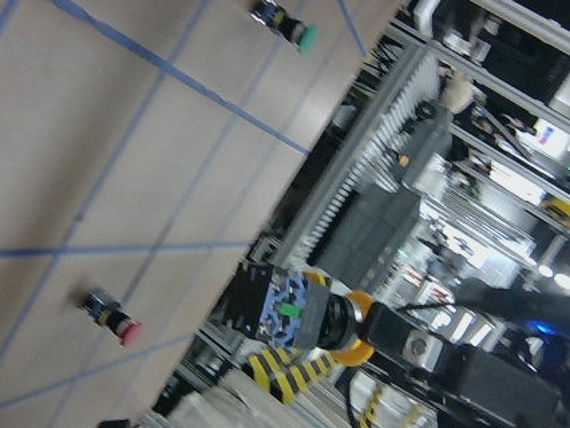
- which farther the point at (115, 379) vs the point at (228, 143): The point at (115, 379)
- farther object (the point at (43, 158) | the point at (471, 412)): The point at (43, 158)
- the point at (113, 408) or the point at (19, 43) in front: The point at (19, 43)
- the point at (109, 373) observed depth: 1.11 meters
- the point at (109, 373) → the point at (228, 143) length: 0.48 meters
